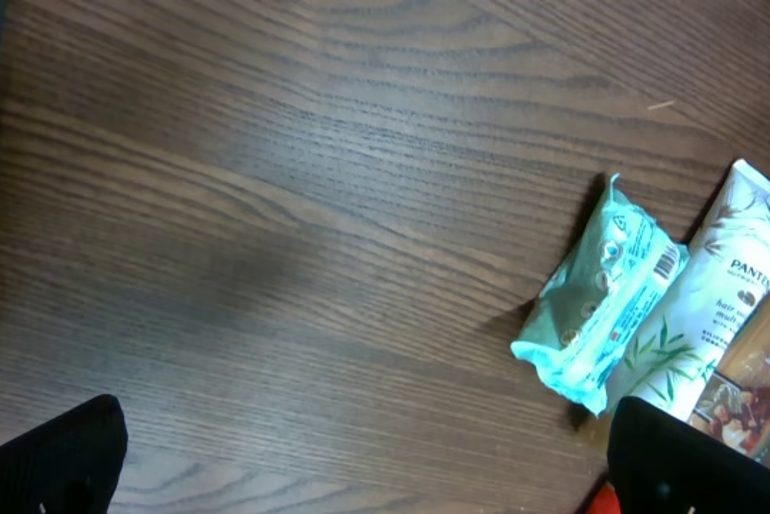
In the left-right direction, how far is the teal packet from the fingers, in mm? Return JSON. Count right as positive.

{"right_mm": 145}

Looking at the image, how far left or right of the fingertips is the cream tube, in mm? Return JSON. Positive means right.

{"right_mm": 245}

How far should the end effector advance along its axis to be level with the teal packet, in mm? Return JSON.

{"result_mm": 159}

